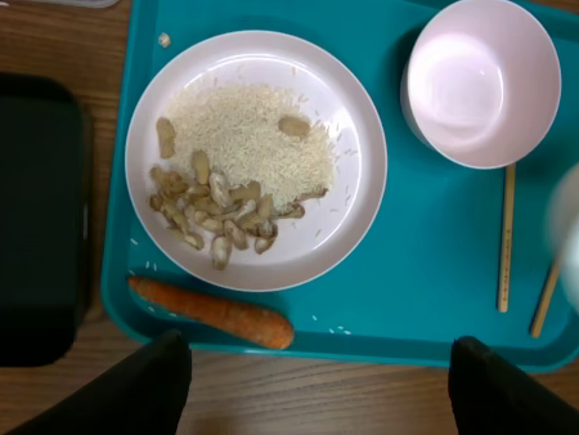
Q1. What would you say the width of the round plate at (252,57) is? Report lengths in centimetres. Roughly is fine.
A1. About 19 cm

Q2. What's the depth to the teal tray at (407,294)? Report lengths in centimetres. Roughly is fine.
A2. About 35 cm

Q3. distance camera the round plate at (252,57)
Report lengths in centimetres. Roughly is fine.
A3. About 30 cm

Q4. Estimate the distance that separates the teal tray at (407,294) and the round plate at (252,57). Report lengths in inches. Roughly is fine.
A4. About 9 in

